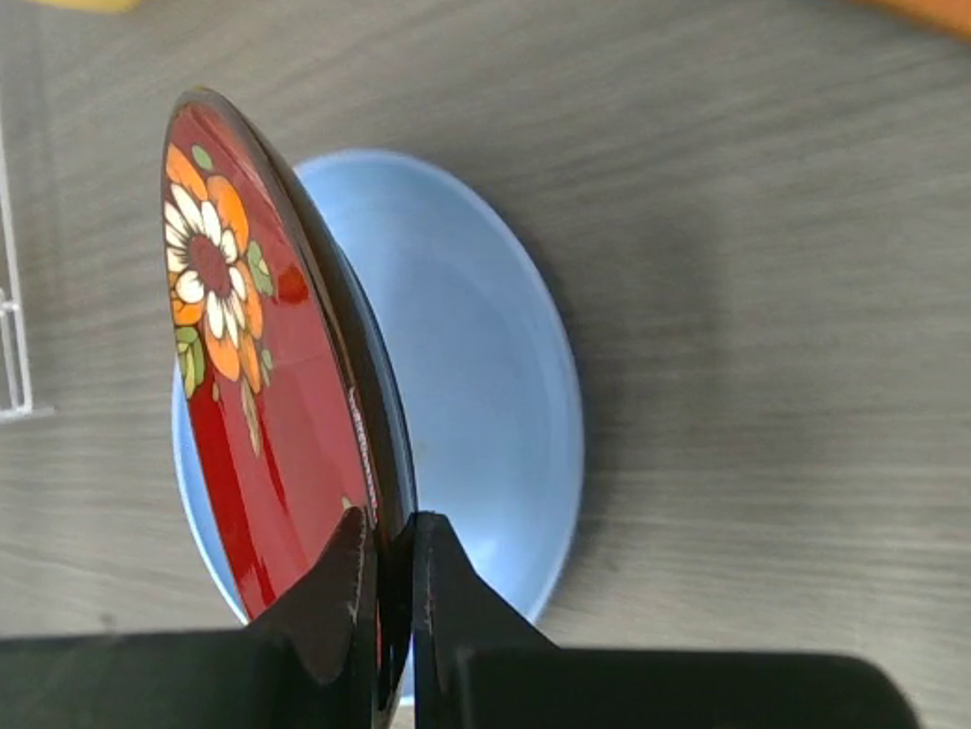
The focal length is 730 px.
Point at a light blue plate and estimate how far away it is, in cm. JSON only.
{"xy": [469, 322], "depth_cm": 25.4}
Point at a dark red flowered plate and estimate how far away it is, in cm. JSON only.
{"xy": [290, 387], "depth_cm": 16.9}
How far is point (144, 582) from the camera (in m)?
0.404
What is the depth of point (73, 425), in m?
0.439
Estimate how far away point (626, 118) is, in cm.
21.8
